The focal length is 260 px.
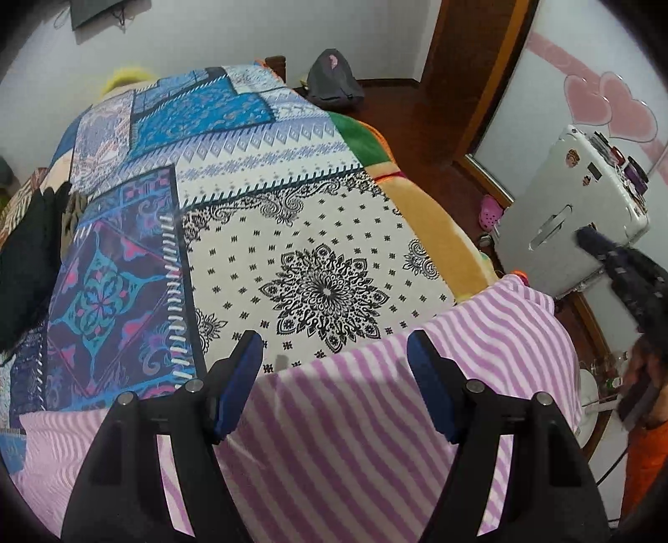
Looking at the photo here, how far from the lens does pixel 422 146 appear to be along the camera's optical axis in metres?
1.23

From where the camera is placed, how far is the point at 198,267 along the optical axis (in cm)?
20.8

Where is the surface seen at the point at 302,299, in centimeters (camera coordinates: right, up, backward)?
(-2.5, -2.2, -19.6)

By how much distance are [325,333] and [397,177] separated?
25.1 centimetres

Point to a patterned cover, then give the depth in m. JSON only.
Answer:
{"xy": [317, 259], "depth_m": 0.231}

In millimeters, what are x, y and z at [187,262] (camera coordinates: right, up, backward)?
(-136, 7, -209)

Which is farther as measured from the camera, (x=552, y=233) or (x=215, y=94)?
(x=552, y=233)

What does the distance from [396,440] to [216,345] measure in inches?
5.17

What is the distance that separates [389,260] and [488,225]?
0.93 m

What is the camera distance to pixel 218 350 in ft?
0.51

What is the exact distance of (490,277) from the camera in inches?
9.86

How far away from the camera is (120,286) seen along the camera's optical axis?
18.1cm

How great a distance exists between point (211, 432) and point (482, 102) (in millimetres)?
1299

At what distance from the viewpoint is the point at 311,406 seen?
4.91 inches

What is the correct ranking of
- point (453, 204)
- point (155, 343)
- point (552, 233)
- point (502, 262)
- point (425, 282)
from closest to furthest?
point (155, 343) < point (425, 282) < point (552, 233) < point (502, 262) < point (453, 204)

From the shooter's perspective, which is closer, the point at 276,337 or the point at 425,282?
the point at 276,337

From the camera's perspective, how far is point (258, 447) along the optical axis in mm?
102

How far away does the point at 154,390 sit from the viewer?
0.399ft
